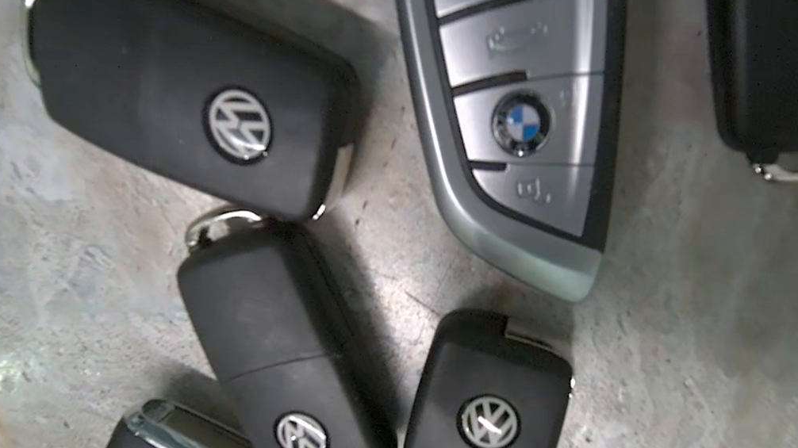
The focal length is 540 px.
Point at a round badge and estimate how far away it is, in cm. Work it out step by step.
Location: (481, 423)
Edge pixels: (458, 423), (519, 423)
Apparent span = 519 - 458 = 61 px
Actual span ≈ 1.3 cm
Depth = focal length * actual span / apparent span = 540 * 1.3 / 61 = 11.5 cm
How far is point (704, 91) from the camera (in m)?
0.108
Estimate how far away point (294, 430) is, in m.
0.128
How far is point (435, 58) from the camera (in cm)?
10.0
